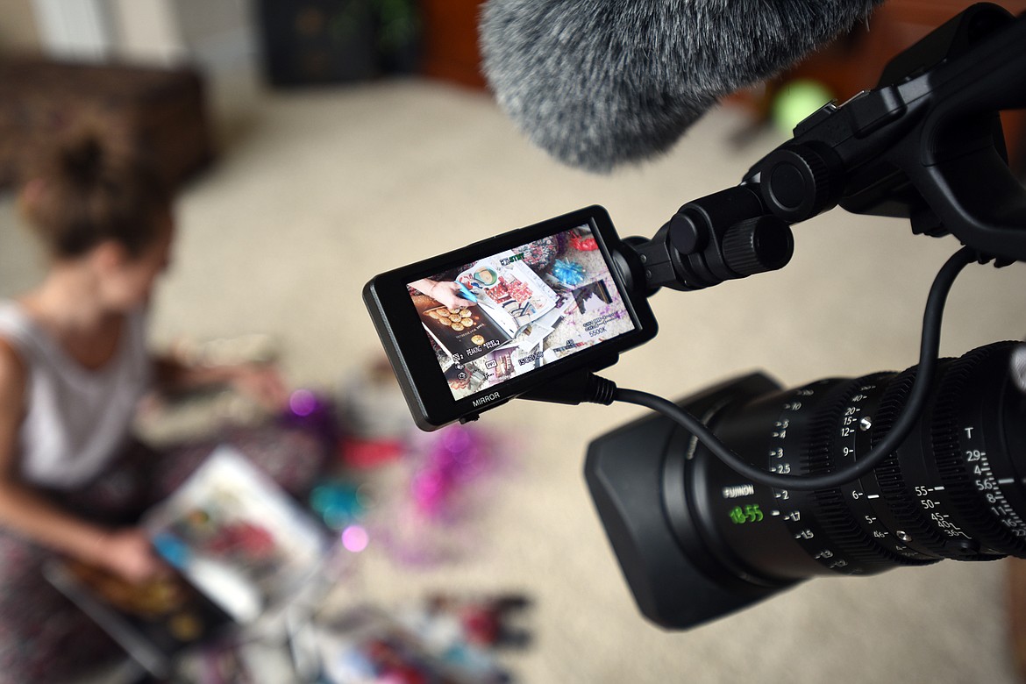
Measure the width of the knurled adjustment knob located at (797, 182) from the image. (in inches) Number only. 1.4
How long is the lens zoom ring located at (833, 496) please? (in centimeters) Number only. 8.3
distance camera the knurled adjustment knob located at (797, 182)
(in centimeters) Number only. 52.0
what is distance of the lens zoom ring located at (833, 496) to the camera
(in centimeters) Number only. 58.4
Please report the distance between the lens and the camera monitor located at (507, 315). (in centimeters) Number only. 56.7
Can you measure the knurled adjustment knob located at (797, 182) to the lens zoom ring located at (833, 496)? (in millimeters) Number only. 160
